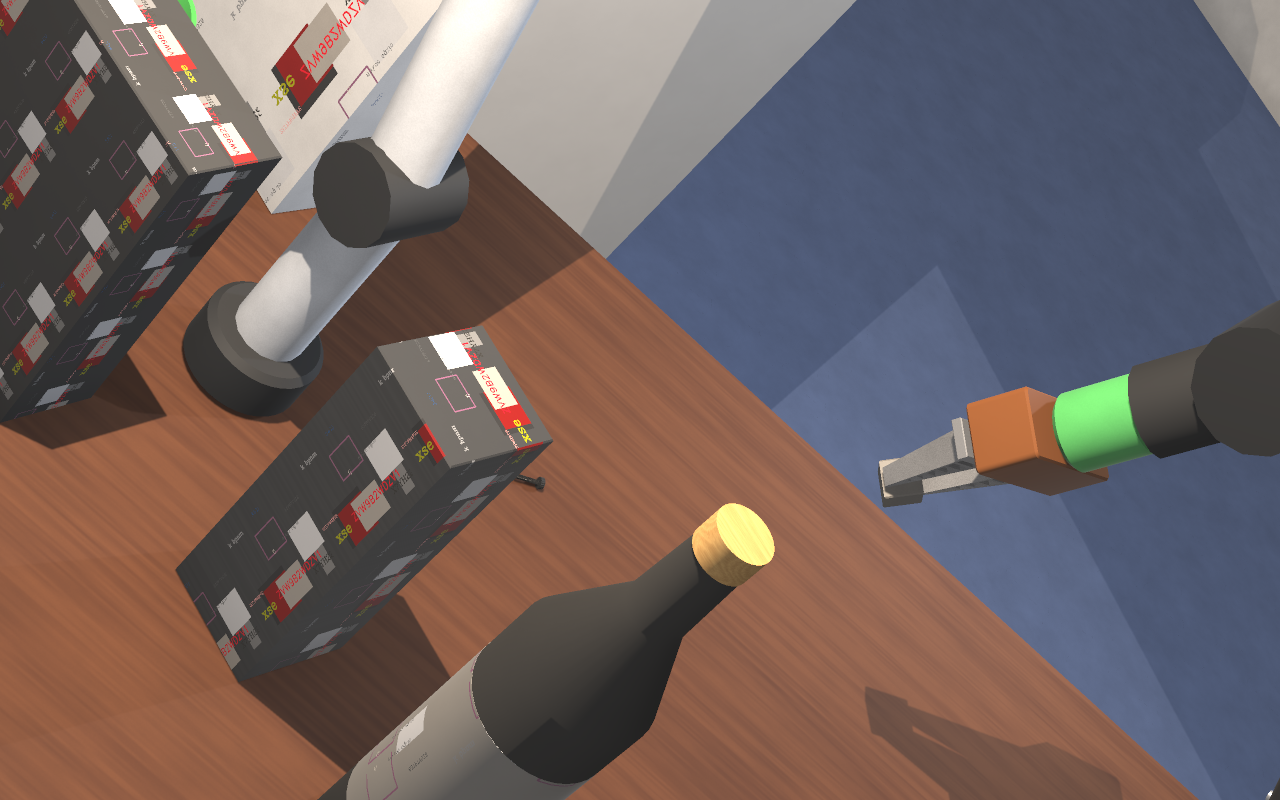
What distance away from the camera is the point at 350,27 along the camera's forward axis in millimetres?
1326

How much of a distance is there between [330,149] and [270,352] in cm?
13.4

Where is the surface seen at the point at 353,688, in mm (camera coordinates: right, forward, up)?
(-146, 1224, -147)

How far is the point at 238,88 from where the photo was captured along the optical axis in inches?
54.79

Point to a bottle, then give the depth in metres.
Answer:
(562, 681), 1.025 metres

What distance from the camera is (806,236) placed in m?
3.106

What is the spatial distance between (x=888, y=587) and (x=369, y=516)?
530mm

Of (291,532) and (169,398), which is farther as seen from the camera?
(169,398)

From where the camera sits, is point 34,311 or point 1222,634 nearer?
point 34,311

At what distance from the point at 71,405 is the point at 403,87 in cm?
23.9

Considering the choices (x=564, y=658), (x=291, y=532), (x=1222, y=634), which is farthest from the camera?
(x=1222, y=634)

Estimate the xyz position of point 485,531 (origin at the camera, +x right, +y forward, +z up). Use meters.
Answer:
(-0.087, 1.348, -0.074)

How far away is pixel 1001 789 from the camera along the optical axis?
1.494 metres

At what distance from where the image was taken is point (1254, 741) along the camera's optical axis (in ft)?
10.032

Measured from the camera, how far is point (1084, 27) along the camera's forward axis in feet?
13.075

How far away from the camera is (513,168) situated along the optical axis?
2567mm

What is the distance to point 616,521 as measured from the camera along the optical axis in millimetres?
1420

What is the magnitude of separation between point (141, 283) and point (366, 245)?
115 millimetres
